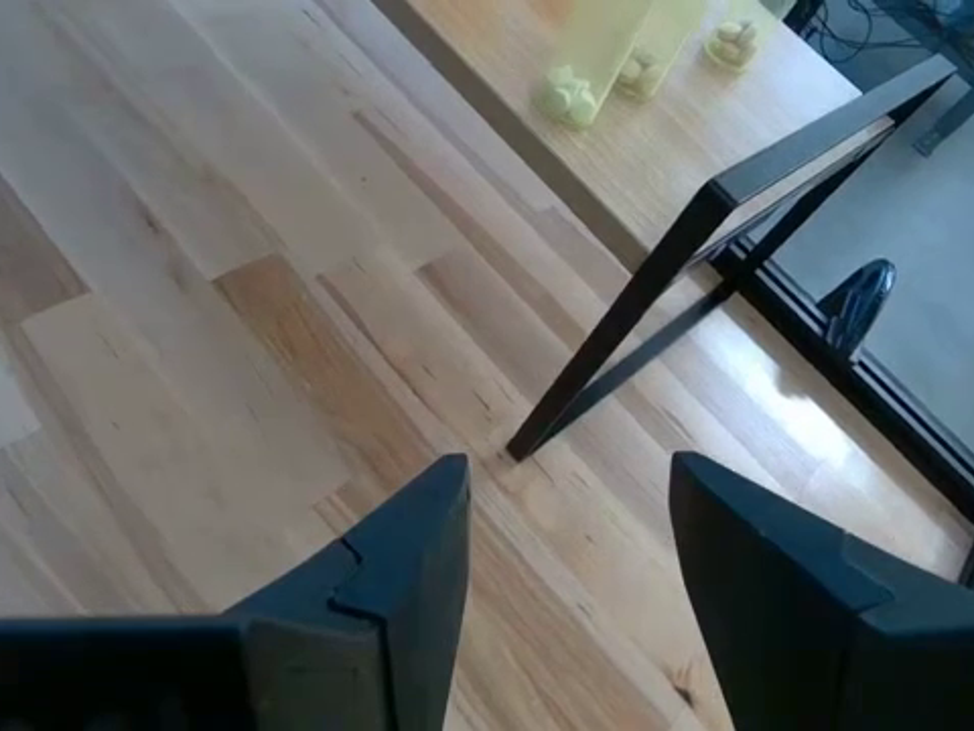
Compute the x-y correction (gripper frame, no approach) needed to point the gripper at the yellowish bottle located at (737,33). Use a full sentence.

The alignment correction needed for the yellowish bottle located at (737,33) in the gripper's own frame is 8 centimetres right and 9 centimetres up.

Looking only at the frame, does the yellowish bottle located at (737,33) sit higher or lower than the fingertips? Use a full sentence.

The yellowish bottle located at (737,33) is higher in the frame.

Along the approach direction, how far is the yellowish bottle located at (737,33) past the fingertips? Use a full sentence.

In the gripper's forward direction, the gap from the tips to the yellowish bottle located at (737,33) measures 21 centimetres.

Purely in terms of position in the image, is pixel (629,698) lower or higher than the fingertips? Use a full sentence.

Pixel (629,698) is lower in the image.

